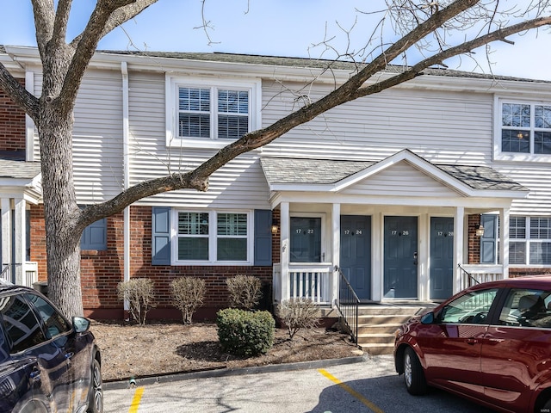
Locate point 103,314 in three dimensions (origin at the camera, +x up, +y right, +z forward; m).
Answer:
(-2.44, -3.88, 10.54)

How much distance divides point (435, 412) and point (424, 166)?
226 inches

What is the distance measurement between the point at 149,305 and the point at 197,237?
74.3 inches

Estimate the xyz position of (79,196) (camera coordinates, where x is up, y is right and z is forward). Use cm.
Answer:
(22, -445, 1059)

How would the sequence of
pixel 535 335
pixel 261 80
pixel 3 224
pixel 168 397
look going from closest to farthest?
1. pixel 535 335
2. pixel 168 397
3. pixel 3 224
4. pixel 261 80

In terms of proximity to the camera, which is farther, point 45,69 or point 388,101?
point 388,101

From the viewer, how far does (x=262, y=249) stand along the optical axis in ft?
36.3

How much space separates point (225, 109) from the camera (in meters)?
11.1

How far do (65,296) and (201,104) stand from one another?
5594 millimetres

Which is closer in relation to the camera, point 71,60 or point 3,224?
point 71,60

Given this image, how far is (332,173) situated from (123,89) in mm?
5142

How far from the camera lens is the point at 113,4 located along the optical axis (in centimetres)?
609

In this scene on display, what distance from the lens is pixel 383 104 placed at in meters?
11.7

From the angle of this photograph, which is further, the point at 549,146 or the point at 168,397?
the point at 549,146

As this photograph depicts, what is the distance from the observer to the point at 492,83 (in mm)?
11516

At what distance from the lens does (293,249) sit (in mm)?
11352

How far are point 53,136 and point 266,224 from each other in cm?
524

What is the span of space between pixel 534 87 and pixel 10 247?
12804 millimetres

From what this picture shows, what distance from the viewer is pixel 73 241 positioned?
7.27m

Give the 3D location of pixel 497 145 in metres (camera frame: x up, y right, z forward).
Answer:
(1.58, 5.77, 12.13)

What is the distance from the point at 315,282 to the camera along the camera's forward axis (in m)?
10.5

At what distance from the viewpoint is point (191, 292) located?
393 inches

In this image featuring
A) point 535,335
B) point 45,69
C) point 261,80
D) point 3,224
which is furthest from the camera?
point 261,80
